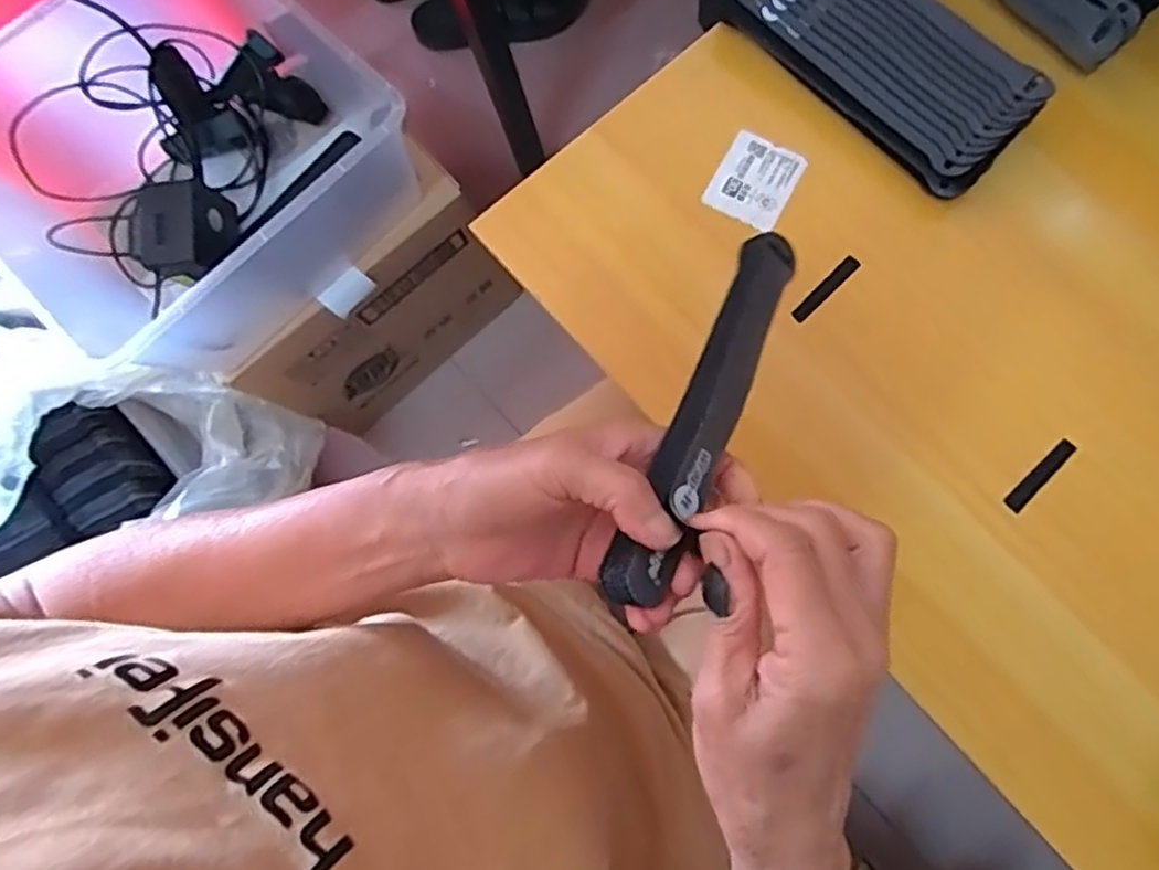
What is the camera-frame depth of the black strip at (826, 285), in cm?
45.7
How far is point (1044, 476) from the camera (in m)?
0.42
